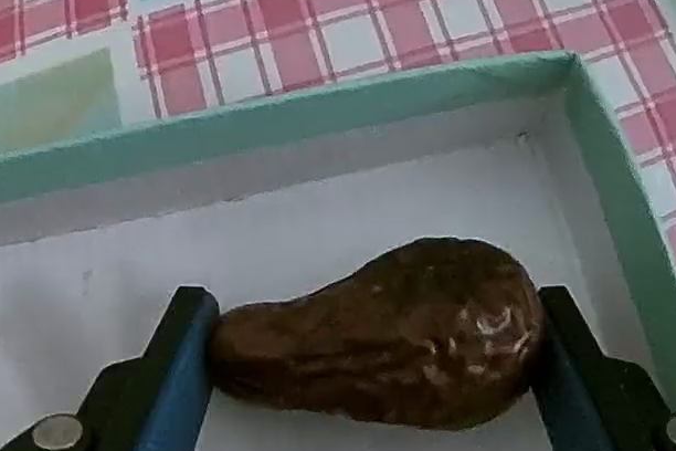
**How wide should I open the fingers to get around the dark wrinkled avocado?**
1.0 inches or so.

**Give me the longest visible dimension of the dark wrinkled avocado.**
close to 2.0 inches

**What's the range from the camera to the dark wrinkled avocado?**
3.8 inches, roughly.

